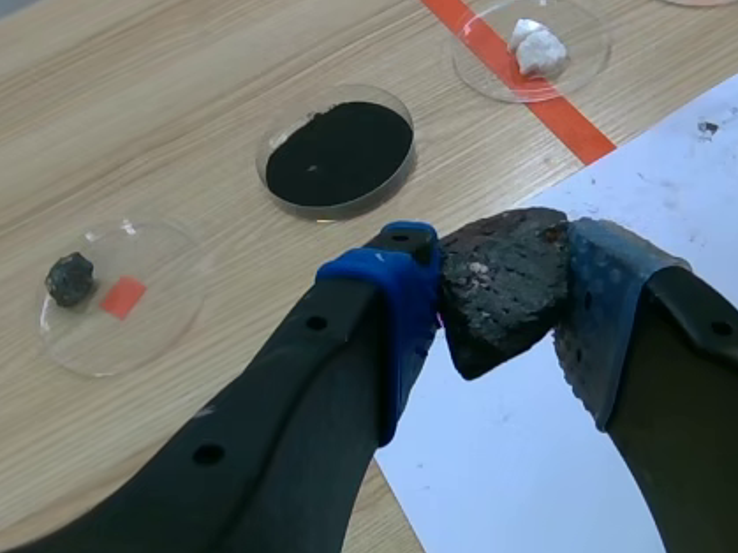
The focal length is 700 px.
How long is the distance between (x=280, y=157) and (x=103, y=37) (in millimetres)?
202

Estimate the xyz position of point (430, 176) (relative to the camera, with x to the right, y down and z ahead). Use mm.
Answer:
(33, -53, 366)

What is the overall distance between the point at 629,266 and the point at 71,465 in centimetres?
29.9

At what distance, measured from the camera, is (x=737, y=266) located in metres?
0.296

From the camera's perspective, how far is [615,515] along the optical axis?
0.257 metres

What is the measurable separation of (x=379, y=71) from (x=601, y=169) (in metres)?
0.153

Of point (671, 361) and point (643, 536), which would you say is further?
point (643, 536)

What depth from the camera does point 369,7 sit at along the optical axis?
0.453 m

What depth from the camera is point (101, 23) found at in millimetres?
513

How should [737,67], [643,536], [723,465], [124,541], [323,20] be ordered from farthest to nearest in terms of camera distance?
[323,20] > [737,67] > [643,536] > [723,465] > [124,541]

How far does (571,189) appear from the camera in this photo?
0.339 m

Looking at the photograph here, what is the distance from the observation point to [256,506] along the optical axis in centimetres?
7.2

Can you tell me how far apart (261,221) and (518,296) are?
0.276 m

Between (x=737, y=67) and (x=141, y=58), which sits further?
(x=141, y=58)

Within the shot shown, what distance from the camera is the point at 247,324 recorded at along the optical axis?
34.6 cm

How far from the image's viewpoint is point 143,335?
1.175 ft

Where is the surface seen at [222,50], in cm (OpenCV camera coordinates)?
(-9.6, -15.0, 46.4)

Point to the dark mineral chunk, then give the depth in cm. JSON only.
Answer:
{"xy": [504, 275], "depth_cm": 11.7}
